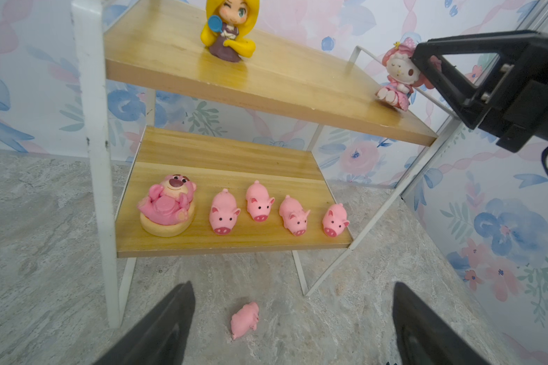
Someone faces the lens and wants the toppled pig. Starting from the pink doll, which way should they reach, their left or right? Right
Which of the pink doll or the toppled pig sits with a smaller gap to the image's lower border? The toppled pig
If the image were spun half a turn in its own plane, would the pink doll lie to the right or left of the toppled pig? Left
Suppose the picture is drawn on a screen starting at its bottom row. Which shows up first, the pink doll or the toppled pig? The toppled pig
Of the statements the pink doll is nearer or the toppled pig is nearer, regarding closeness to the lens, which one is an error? The toppled pig is nearer
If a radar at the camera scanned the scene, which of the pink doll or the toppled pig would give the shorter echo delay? The pink doll
